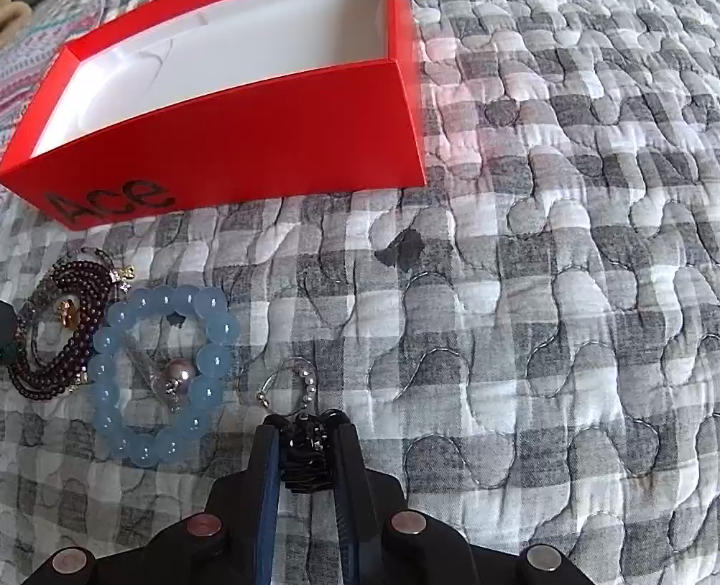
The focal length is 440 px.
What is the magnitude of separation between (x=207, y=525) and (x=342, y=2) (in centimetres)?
17.7

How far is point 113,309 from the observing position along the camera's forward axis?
0.526 feet

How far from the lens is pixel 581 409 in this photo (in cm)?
11.4

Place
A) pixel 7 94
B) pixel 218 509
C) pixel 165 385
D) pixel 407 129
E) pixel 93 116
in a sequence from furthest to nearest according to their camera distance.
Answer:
pixel 7 94
pixel 93 116
pixel 165 385
pixel 407 129
pixel 218 509

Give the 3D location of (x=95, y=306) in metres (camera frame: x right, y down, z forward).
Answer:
(-0.112, 0.004, 0.164)

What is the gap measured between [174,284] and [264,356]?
5.4 cm

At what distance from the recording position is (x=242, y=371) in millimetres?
143

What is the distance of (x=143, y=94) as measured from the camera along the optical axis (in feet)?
0.549

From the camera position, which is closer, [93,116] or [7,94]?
[93,116]

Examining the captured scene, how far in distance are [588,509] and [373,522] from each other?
0.225 feet

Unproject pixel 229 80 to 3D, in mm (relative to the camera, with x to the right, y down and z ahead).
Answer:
(-48, -83, 152)

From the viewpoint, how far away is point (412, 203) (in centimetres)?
15.2

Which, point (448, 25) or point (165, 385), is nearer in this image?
point (165, 385)

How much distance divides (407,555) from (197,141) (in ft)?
0.437

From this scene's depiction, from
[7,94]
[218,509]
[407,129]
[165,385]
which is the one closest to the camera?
[218,509]

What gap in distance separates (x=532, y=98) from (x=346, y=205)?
90 millimetres

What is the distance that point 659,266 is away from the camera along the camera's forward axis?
0.404 feet

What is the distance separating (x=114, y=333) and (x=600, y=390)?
177 mm

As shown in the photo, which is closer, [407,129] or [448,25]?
[407,129]

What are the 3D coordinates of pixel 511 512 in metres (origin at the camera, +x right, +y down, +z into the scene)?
(0.044, 0.059, 0.107)

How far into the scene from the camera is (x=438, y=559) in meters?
0.066

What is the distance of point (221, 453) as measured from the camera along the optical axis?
0.133 m

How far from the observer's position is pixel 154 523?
127 mm
